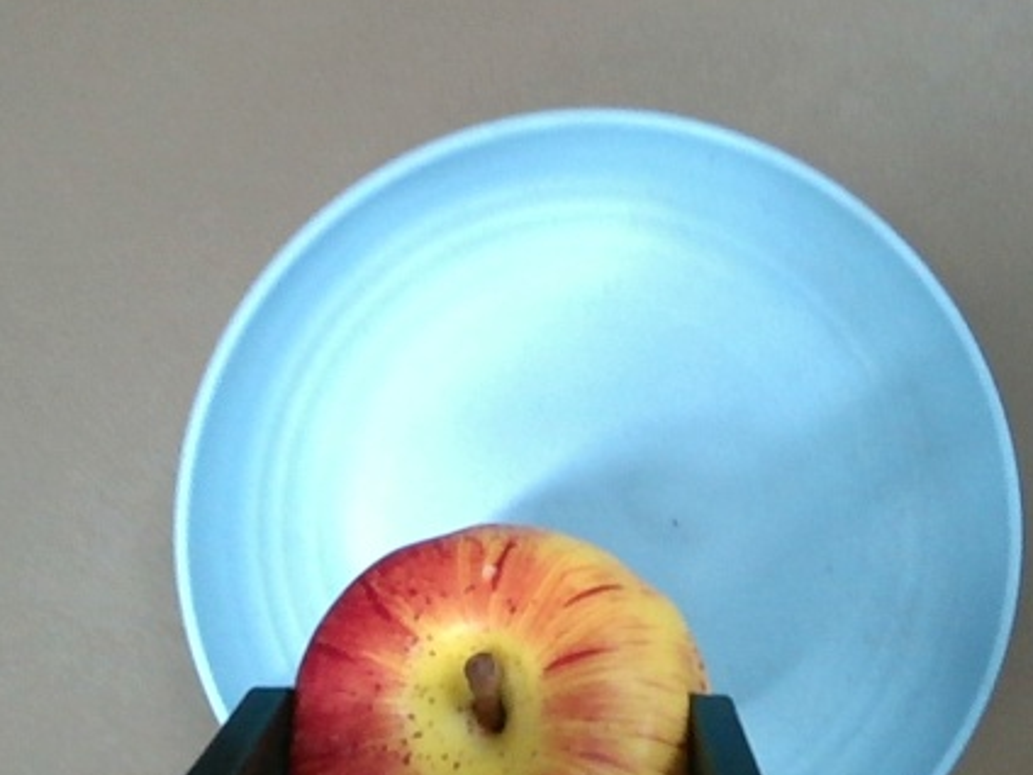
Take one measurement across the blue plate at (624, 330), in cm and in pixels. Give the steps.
True size ≈ 19.3 cm
Edges: (208, 370), (1020, 526)
Apparent size = sqrt((1020 - 208)^2 + (526 - 370)^2) = 827 px
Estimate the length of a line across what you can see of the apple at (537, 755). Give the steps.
True size ≈ 6.0 cm
Edges: (295, 729), (685, 772)
Apparent size = sqrt((685 - 295)^2 + (772 - 729)^2) = 392 px
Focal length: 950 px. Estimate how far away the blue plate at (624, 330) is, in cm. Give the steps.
Distance = focal length * true size / apparent size = 950 * 19.3 / 827 = 22.2 cm
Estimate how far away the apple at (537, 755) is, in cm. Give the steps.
Distance = focal length * true size / apparent size = 950 * 6.0 / 392 = 14.5 cm
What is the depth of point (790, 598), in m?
0.24
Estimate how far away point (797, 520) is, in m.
0.24
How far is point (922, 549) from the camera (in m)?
0.23
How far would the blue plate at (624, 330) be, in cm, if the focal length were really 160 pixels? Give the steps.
Distance = focal length * true size / apparent size = 160 * 19.3 / 827 = 3.7 cm
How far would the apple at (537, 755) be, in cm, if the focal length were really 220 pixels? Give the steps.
Distance = focal length * true size / apparent size = 220 * 6.0 / 392 = 3.4 cm
